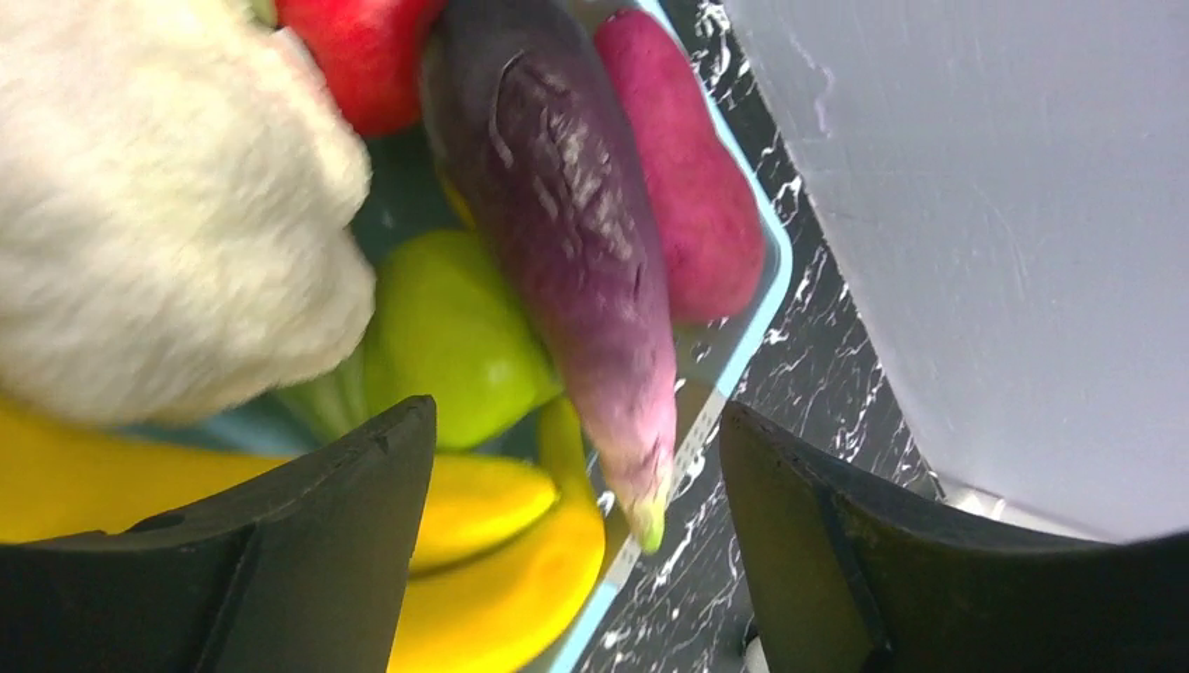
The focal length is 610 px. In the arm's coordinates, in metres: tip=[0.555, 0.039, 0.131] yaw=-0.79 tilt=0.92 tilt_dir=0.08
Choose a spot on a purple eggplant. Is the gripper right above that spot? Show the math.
Purple eggplant: at (522, 111)
Spot straight below the gripper: (494, 381)
Offset right in the picture ≈ -0.010 m (measured parallel to the ground, though from here the point appears right of the landing spot)
Offset up in the picture ≈ 0.071 m
Picture right, in the arm's axes = (cos(yaw), sin(yaw)) = (cos(-0.79), sin(-0.79)) = (0.704, -0.710)
Picture up, in the arm's axes = (-sin(yaw), cos(yaw)) = (0.710, 0.704)
Move = offset right × picture right + offset up × picture up = -0.010 × (0.704, -0.710) + 0.071 × (0.710, 0.704) = (0.043, 0.057) m
New position = tip + move = (0.555, 0.039) + (0.043, 0.057) = (0.598, 0.096) m
Distance to move = √(0.043² + 0.057²) = 0.071 m
Lined up (within 0.02 m)? 0.071 ≥ 0.02, so no
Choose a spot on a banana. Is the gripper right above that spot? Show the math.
Banana: at (488, 609)
Spot straight below the gripper: (494, 381)
Offset right in the picture ≈ -0.017 m
Offset up in the picture ≈ -0.056 m
Picture right, in the arm's axes = (cos(yaw), sin(yaw)) = (cos(-0.79), sin(-0.79)) = (0.704, -0.710)
Picture up, in the arm's axes = (-sin(yaw), cos(yaw)) = (0.710, 0.704)
Move = offset right × picture right + offset up × picture up = -0.017 × (0.704, -0.710) + (-0.056) × (0.710, 0.704) = (-0.052, -0.027) m
New position = tip + move = (0.555, 0.039) + (-0.052, -0.027) = (0.503, 0.012) m
Distance to move = √((-0.052)² + (-0.027)²) = 0.059 m
Lined up (within 0.02 m)? 0.059 ≥ 0.02, so no
